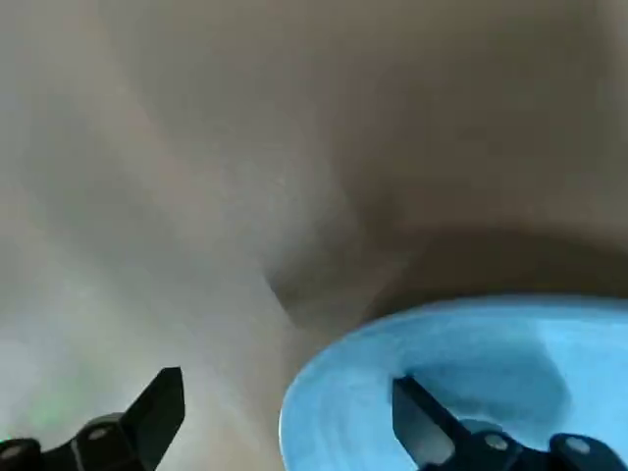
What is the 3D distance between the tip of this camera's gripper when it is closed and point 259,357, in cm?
2.4

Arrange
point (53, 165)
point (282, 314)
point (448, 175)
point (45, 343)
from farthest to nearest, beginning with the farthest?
point (45, 343), point (53, 165), point (282, 314), point (448, 175)

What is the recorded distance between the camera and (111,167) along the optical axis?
0.530 feet

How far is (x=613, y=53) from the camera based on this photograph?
7.3 cm

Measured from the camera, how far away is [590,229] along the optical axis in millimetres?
87

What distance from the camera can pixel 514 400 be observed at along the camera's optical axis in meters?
0.12

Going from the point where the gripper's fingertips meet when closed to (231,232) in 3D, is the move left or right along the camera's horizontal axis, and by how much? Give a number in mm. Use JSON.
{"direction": "left", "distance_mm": 23}

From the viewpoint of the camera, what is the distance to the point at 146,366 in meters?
0.23

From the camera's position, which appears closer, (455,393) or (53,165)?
(455,393)

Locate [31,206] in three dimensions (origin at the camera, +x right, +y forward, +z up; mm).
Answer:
(-160, 213, 17)

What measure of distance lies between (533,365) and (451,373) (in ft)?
0.08

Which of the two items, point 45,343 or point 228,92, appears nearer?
point 228,92

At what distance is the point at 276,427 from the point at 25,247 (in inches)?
7.72

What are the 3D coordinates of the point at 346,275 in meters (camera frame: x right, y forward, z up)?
(0.011, 0.127, -0.013)

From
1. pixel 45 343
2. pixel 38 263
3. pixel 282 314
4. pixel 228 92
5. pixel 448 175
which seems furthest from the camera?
pixel 45 343

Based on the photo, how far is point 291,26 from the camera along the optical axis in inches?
3.86

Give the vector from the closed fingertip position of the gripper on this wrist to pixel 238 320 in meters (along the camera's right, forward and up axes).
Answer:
(-0.025, 0.011, 0.018)

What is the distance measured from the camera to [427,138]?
9.5cm

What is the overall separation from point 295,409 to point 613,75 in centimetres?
13.6

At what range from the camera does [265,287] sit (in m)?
0.15

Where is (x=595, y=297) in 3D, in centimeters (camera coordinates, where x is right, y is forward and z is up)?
(6.9, 9.3, -1.5)

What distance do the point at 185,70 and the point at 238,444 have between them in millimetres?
201

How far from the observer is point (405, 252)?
0.11m

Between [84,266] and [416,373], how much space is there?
188 millimetres

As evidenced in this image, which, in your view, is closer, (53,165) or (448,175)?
(448,175)

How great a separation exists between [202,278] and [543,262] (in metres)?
0.13

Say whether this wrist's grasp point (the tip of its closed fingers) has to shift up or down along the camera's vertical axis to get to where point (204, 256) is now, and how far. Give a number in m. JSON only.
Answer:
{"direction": "up", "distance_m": 0.047}
